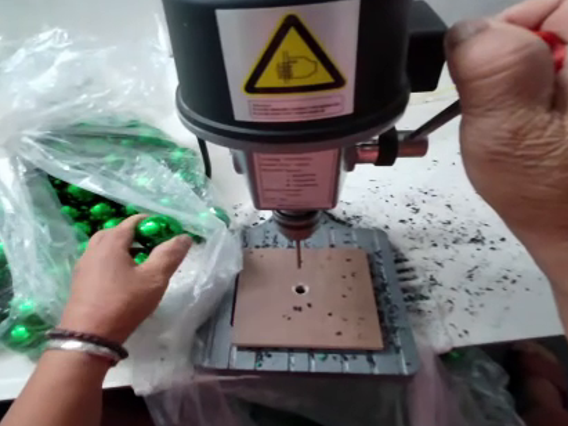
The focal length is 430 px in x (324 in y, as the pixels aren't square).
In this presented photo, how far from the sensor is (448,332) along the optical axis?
0.375 meters

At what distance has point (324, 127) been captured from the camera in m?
0.142

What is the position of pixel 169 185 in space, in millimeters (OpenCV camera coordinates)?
(-112, -36, 409)

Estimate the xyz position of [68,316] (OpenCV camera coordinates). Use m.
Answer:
(-0.142, 0.089, 0.282)

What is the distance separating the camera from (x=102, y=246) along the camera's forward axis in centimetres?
31.6

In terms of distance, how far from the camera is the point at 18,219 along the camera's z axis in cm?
34.6

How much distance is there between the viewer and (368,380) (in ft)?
1.165

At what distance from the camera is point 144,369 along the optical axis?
35.6cm

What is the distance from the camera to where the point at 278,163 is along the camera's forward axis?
19.2cm

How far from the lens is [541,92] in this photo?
130 mm

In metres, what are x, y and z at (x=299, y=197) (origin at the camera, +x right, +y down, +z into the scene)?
(0.007, -0.011, 0.217)

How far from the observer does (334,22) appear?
114 millimetres
